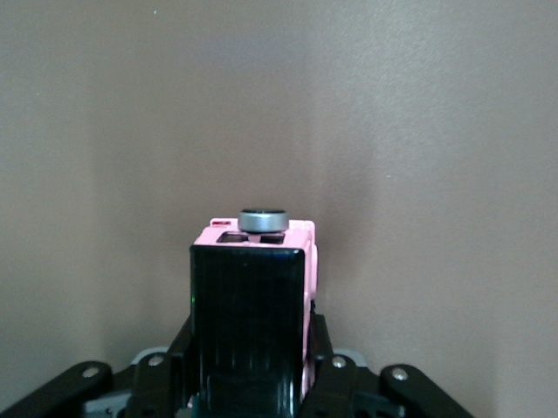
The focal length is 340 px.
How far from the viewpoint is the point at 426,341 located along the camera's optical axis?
171 millimetres

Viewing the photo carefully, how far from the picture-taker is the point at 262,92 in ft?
0.56

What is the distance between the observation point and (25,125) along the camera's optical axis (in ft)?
0.60

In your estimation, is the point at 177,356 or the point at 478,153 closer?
the point at 177,356

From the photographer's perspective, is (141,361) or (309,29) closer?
(141,361)

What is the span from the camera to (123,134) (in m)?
0.18

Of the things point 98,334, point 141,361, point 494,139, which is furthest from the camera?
point 98,334

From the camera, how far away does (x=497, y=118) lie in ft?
0.53

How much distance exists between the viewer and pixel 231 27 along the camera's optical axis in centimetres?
16.9

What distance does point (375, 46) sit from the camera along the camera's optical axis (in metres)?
0.16

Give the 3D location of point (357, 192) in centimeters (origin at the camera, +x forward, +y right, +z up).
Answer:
(16.9, 3.9, 0.8)

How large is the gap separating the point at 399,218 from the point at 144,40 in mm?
159

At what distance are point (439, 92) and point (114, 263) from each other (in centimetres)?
18.9

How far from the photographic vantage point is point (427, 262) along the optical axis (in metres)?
0.17

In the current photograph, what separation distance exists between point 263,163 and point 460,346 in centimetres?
13.7

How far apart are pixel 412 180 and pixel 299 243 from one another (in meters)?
0.08

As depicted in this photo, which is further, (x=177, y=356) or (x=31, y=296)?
(x=31, y=296)

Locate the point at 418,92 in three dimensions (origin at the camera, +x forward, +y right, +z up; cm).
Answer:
(16.3, 6.8, 5.7)

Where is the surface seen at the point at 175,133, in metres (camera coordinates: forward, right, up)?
(0.176, -0.054, 0.039)

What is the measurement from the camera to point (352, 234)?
170mm

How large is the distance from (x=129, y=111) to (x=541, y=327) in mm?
236

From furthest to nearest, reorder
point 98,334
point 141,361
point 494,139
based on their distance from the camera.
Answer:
1. point 98,334
2. point 494,139
3. point 141,361

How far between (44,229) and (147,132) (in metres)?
0.08
